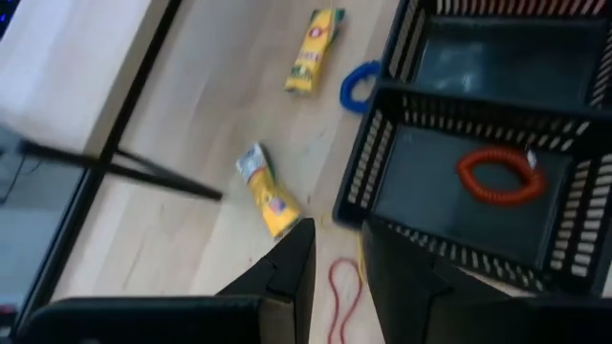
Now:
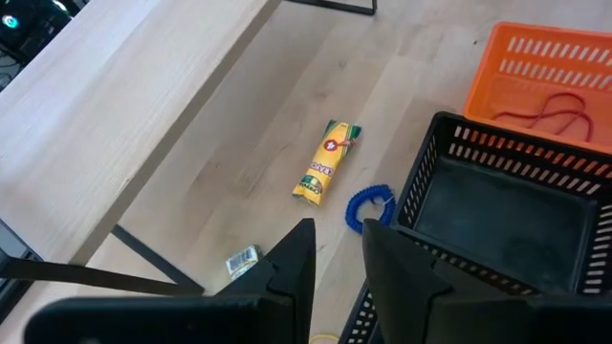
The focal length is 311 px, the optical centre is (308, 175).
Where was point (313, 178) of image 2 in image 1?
[301, 66]
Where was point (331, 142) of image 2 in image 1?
[315, 30]
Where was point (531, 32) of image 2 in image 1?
out of view
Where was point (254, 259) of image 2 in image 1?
[259, 155]
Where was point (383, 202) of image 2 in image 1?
[375, 76]
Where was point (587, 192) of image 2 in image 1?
[593, 13]
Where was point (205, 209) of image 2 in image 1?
[212, 124]
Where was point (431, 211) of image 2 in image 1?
[424, 76]
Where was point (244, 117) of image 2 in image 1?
[233, 30]
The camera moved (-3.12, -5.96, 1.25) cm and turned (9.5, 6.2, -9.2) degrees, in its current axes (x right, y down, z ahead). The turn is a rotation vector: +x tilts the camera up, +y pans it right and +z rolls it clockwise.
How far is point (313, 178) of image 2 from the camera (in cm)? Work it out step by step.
Same point in image 1: (301, 66)
Lens distortion: small
With the camera's turn undone = (301, 66) rotated by (-9.5, -6.2, 9.2) degrees = (281, 118)
Parallax in y = 118 - 178 = -60 px
Pixels from centre = 118 - 175 = -57 px
Depth = (focal length * move down - pixels from centre * move ahead) / parallax = (311 * (-5.96) - (-57) * 1.25) / (-60) = (-1853.56 - (-71.25)) / (-60) = -1782.31 / (-60) = 29.7 cm
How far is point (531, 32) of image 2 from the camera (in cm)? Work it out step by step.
Same point in image 1: out of view, so can't triangulate
Depth by eye: about 28.0 cm
